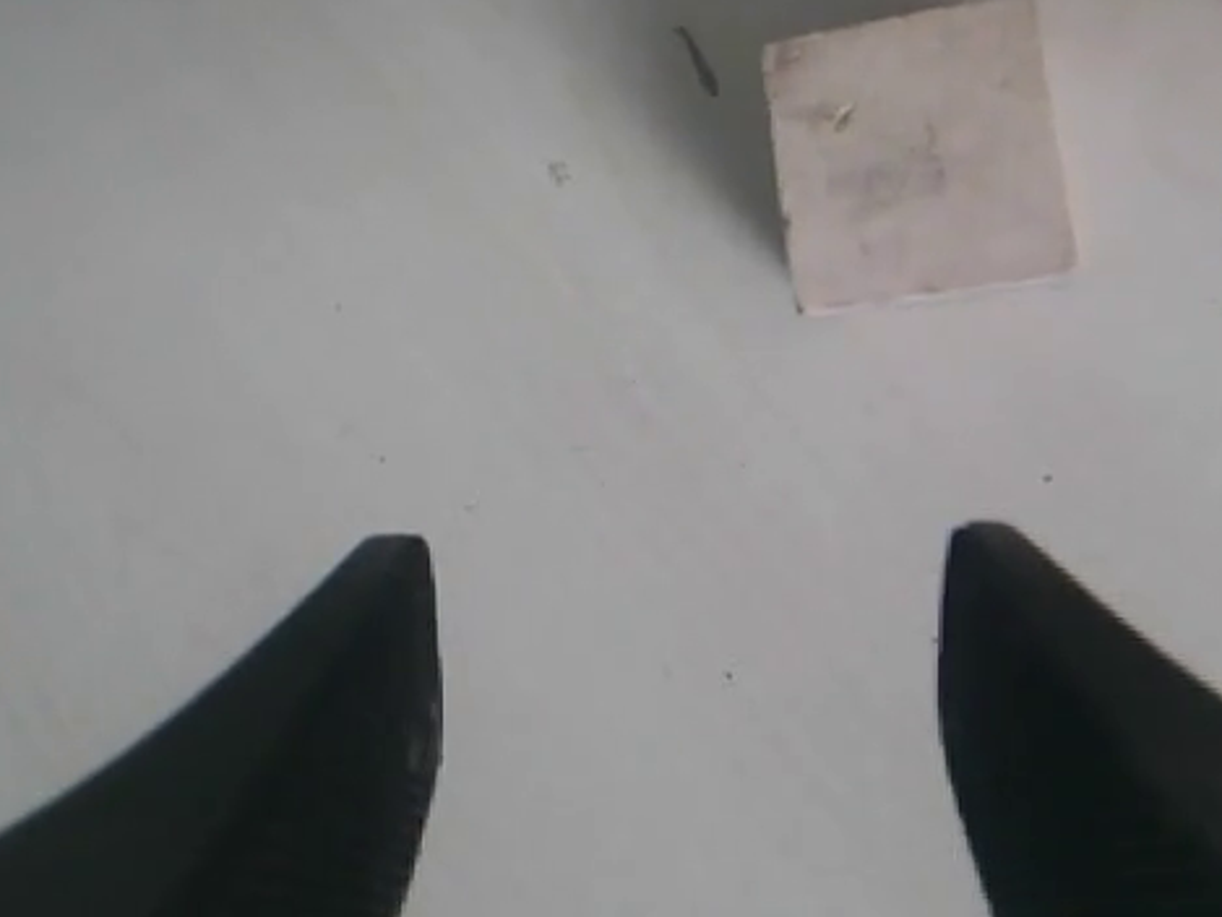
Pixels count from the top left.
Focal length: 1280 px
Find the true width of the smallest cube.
0.039 metres
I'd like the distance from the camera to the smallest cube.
0.179 metres
